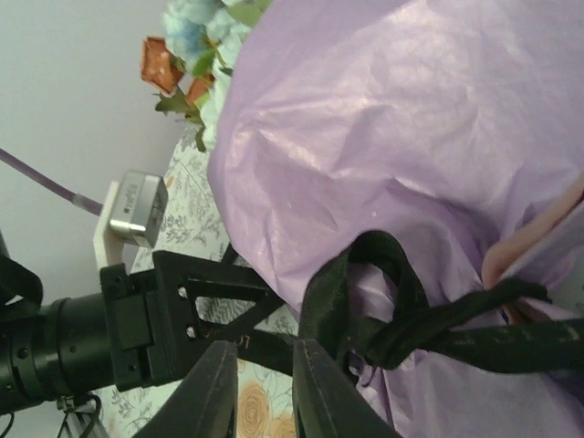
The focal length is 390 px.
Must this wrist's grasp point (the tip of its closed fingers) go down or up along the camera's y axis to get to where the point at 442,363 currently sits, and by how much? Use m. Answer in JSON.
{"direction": "down", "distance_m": 0.020}

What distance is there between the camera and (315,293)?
16.0 cm

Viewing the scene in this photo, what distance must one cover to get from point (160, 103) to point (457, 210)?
30.2 cm

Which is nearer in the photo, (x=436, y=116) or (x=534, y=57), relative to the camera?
(x=534, y=57)

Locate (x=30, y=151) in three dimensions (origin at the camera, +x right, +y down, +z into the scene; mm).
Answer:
(-355, -91, 503)

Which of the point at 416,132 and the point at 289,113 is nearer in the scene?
the point at 416,132

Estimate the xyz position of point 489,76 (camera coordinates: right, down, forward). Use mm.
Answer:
(73, -53, 150)

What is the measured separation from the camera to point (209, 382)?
0.07 meters

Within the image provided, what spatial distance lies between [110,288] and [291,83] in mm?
141

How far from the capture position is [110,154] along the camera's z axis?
1.871ft

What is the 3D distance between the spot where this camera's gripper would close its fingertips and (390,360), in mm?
56

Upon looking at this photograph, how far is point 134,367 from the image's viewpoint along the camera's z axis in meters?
0.19

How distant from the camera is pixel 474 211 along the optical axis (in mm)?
166

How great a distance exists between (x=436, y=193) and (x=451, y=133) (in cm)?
2.6

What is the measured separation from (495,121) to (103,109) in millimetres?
557

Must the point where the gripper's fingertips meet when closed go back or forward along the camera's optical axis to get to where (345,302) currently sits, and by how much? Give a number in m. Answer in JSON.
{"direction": "forward", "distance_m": 0.059}

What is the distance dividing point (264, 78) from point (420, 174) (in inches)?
3.68

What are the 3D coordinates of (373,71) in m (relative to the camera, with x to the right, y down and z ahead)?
(0.035, -0.065, 0.175)

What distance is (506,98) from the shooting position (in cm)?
14.8

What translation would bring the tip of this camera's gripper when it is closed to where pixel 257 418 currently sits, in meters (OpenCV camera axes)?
(-0.019, 0.104, 0.174)

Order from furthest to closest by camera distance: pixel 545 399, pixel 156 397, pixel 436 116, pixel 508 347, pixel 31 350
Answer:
pixel 156 397
pixel 31 350
pixel 436 116
pixel 545 399
pixel 508 347

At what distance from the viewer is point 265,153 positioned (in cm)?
20.5

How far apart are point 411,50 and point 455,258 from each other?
86 mm

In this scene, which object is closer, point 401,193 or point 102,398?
point 401,193

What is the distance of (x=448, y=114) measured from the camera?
0.542ft

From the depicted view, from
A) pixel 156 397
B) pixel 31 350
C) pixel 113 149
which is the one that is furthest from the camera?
pixel 113 149

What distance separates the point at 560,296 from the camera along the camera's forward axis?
0.17 meters
